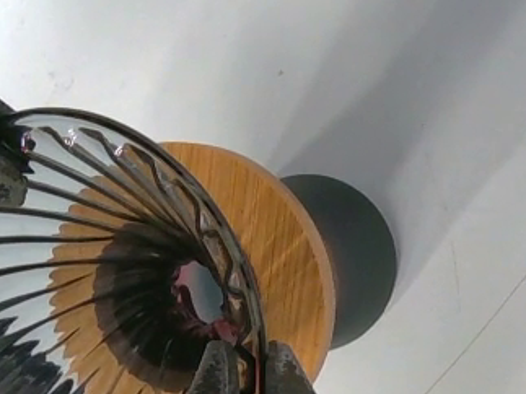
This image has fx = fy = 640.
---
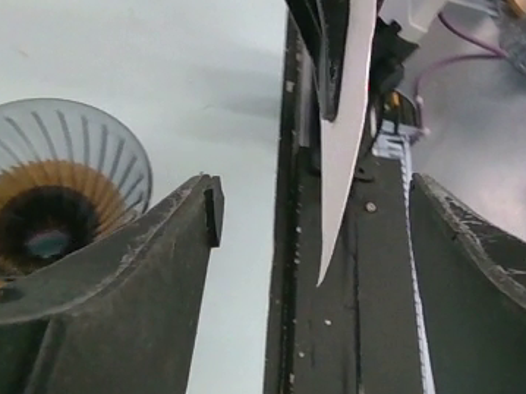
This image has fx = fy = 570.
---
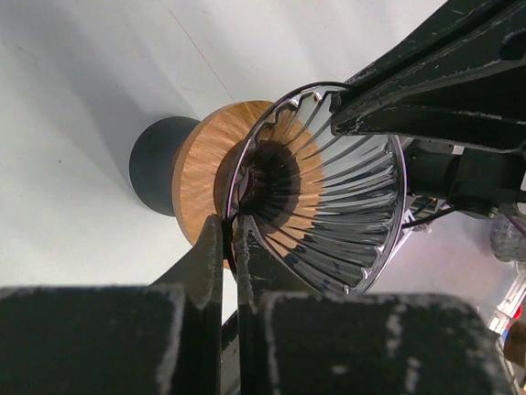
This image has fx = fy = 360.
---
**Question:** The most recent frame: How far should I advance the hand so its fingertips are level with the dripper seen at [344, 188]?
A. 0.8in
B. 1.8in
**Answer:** B

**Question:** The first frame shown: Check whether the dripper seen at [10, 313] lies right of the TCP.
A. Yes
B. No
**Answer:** B

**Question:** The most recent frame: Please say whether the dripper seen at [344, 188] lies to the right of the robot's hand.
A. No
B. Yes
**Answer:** B

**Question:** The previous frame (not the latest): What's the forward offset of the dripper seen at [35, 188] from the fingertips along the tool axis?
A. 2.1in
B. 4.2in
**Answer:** B

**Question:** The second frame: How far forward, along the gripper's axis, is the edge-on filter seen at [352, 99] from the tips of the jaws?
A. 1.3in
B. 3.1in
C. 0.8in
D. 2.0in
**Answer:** B

